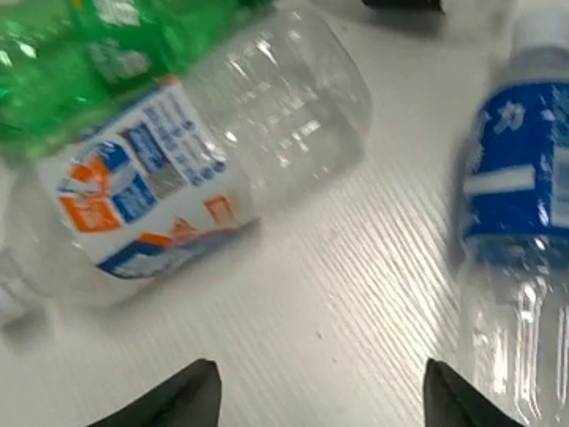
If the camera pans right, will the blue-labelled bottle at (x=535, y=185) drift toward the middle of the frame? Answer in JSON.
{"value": "yes"}
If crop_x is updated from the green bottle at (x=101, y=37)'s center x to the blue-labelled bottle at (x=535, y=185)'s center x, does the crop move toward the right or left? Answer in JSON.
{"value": "right"}
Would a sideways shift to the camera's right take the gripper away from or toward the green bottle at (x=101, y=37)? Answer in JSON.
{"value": "away from"}
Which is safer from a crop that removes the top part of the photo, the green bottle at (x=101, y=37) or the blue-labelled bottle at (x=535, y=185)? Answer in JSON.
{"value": "the blue-labelled bottle"}
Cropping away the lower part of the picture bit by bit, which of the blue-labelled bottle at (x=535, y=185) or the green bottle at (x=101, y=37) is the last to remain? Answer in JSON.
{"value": "the green bottle"}
